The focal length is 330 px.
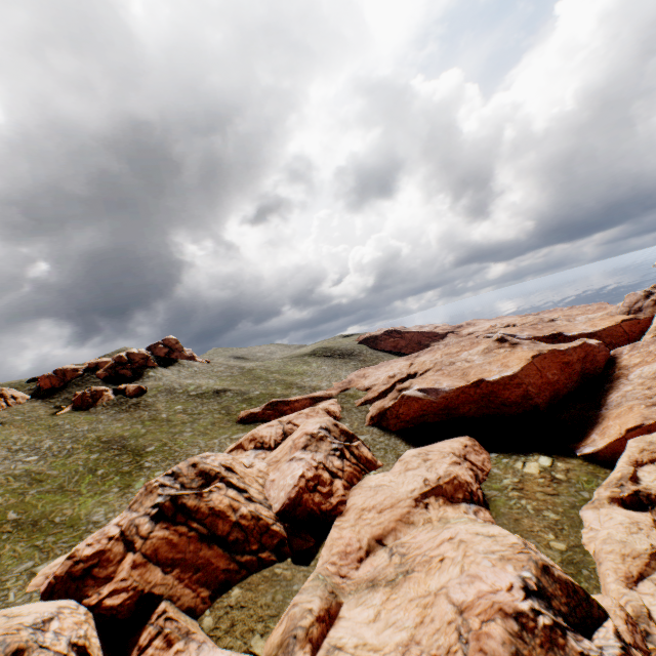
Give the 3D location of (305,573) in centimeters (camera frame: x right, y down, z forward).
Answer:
(-175, 1954, 2611)

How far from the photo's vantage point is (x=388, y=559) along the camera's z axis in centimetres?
2484

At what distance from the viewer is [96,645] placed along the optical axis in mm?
20203

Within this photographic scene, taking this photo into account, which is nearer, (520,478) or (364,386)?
(520,478)

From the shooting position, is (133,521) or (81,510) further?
(81,510)

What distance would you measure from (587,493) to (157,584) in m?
39.0

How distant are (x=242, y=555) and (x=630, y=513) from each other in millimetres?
32320

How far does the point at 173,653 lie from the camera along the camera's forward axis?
19.8 meters

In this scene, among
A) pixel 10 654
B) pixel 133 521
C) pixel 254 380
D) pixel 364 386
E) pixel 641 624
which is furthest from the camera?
pixel 254 380

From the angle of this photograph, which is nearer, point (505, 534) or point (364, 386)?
point (505, 534)

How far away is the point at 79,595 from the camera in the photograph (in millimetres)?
22672

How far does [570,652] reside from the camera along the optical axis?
14.8 m

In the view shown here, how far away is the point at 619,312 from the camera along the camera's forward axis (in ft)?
262

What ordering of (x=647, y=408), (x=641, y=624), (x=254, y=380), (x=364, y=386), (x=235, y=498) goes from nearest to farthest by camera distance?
(x=641, y=624) → (x=235, y=498) → (x=647, y=408) → (x=364, y=386) → (x=254, y=380)

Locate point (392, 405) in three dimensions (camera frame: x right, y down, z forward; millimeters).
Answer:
(9705, 11723, 49688)

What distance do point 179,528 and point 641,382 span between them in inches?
2327

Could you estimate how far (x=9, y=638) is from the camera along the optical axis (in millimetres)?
16953

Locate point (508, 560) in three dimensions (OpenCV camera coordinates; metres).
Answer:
(10.48, 13.45, 19.00)

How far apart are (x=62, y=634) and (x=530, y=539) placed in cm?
3329

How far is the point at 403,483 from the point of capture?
1292 inches

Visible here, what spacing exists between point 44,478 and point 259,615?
34.3 m

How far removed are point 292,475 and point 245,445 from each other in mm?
13739

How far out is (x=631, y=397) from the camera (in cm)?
4209
